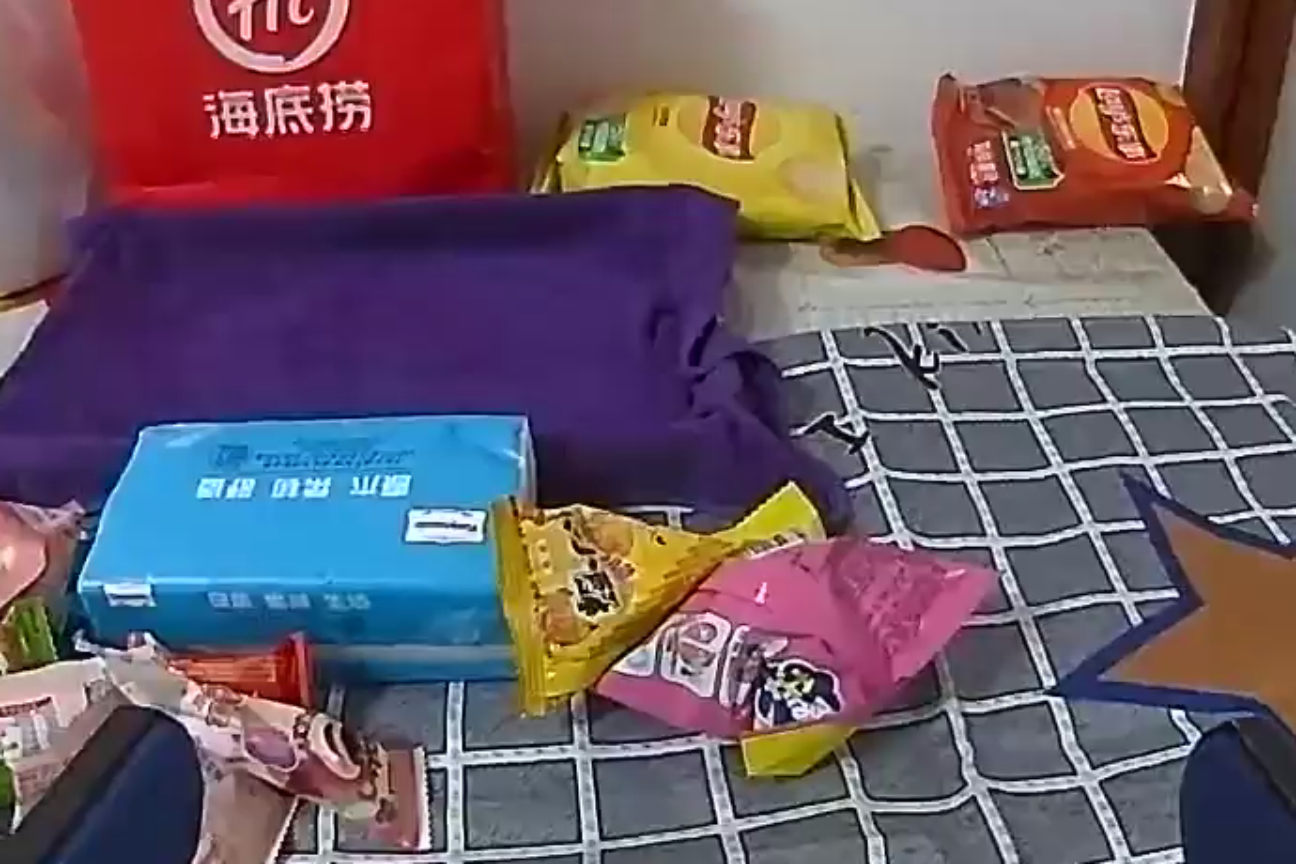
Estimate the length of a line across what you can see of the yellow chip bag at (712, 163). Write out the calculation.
Actual size: about 17.1 cm
Endpoints: (554, 146), (855, 179)
Size in pixels = sqrt((855 - 554)^2 + (179 - 146)^2) = 303 px
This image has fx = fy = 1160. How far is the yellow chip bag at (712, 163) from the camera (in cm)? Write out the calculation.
Depth = focal length * actual size / size in pixels = 1160 * 17.1 / 303 = 65.5 cm
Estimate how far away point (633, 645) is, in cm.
37.1
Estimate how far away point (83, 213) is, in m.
0.610
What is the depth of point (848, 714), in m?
0.353
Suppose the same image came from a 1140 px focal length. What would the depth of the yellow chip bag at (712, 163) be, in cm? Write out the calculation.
Depth = focal length * actual size / size in pixels = 1140 * 17.1 / 303 = 64.3 cm
